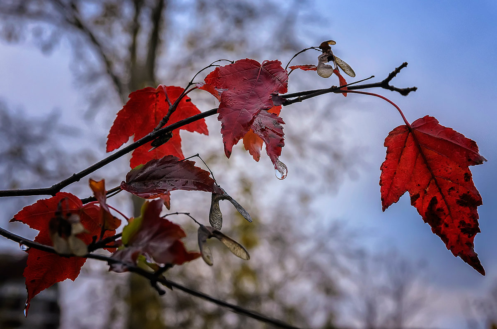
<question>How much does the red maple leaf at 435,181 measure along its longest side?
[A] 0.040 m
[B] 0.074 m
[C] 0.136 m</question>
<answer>B</answer>
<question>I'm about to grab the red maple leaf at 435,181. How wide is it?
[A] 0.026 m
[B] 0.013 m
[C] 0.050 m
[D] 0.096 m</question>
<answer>C</answer>
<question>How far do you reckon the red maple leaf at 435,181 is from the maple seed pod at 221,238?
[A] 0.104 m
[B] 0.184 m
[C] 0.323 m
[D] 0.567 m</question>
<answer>A</answer>
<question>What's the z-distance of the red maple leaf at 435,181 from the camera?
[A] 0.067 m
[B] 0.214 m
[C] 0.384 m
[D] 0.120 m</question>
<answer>B</answer>
